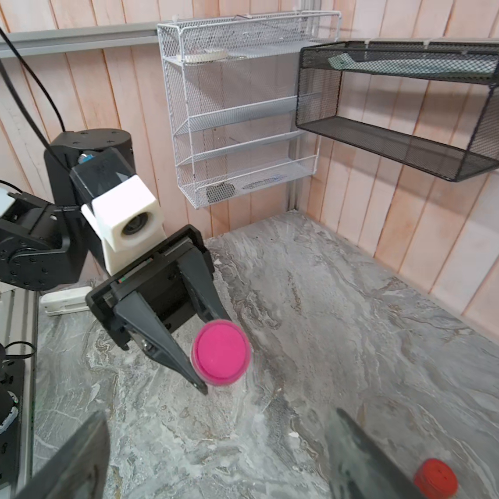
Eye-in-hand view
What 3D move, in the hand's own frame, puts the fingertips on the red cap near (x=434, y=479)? The hand-frame displacement from the fingertips to the red cap near (x=434, y=479) is 23.5 cm to the right, 25.8 cm down and 12.8 cm forward.
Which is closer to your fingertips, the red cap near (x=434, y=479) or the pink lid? If you compare the red cap near (x=434, y=479) and the pink lid, the one nearest the gripper jaws is the pink lid.
